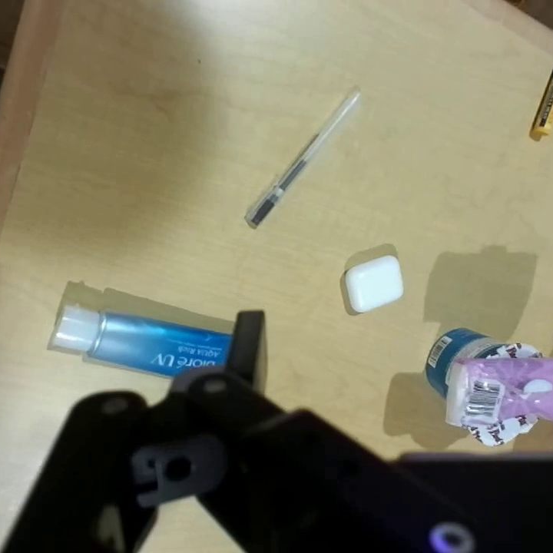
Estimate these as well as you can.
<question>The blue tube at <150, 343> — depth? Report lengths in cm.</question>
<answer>43.6 cm</answer>
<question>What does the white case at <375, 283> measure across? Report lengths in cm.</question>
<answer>5.5 cm</answer>
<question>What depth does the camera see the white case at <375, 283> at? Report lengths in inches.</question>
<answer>19.7 in</answer>
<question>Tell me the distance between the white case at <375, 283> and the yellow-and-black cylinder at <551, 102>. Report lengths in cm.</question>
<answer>24.1 cm</answer>
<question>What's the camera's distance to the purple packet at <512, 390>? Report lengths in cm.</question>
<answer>45.9 cm</answer>
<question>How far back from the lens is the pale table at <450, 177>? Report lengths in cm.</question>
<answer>52.1 cm</answer>
